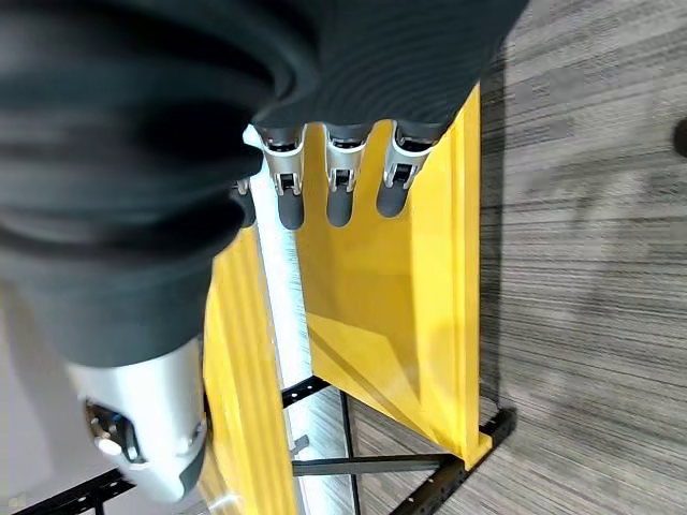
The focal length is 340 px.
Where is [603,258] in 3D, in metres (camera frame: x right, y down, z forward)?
(0.387, -0.022, 0.473)

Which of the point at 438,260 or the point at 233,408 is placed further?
the point at 438,260

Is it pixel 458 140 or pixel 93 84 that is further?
pixel 458 140

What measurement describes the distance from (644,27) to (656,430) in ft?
1.72

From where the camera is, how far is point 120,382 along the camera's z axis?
0.07 m

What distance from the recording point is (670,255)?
1.377 ft

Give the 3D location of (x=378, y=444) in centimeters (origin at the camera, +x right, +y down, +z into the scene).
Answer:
(15.4, 51.4, 101.9)

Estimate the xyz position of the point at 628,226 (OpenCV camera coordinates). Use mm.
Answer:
(396, -62, 444)

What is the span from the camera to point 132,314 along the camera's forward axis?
0.204ft

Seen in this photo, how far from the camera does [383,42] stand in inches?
2.35

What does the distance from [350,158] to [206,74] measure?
0.10 metres

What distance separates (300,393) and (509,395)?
1.497ft

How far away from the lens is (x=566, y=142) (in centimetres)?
46.9

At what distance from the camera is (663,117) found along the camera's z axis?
1.280 feet

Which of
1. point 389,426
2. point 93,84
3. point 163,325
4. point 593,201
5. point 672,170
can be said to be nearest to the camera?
point 93,84

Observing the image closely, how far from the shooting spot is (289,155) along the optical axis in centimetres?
13.4

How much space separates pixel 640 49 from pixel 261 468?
61.3cm

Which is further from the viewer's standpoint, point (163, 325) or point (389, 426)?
point (389, 426)

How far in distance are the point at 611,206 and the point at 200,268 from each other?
1.858ft

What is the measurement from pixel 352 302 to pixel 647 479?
1.716 feet

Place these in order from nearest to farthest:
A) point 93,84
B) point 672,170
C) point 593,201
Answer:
point 93,84 → point 672,170 → point 593,201

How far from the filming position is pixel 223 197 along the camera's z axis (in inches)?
2.50

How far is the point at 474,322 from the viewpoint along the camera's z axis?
0.49 meters
